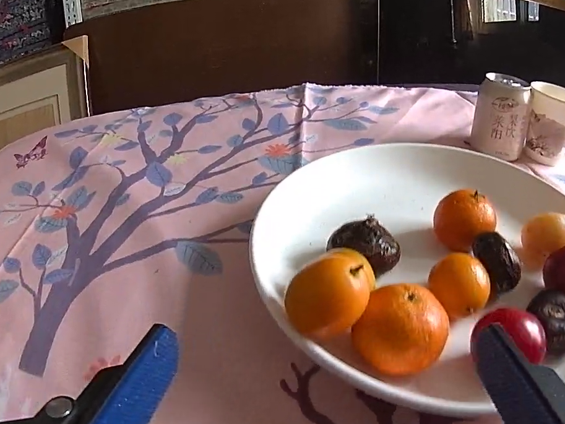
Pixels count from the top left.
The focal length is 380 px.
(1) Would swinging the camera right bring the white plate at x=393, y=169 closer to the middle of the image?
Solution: yes
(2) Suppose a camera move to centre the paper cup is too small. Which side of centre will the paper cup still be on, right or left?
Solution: right
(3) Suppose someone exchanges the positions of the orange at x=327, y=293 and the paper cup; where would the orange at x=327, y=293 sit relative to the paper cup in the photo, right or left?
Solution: right
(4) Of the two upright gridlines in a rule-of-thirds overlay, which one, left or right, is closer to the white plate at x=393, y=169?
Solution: right
